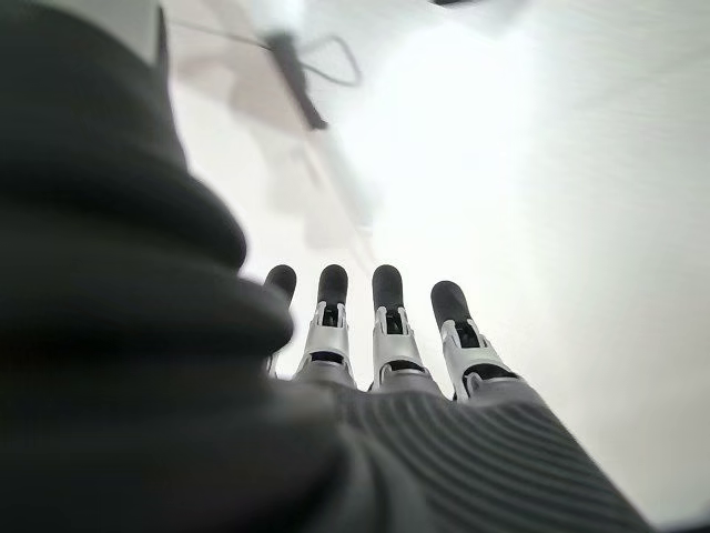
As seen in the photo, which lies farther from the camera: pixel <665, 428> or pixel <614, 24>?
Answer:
Pixel <665, 428> is deeper.
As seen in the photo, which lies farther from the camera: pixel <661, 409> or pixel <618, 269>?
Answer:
Pixel <661, 409> is deeper.
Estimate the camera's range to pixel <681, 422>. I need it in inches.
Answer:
27.5 in or so.
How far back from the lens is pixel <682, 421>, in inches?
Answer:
Close to 27.5 in.
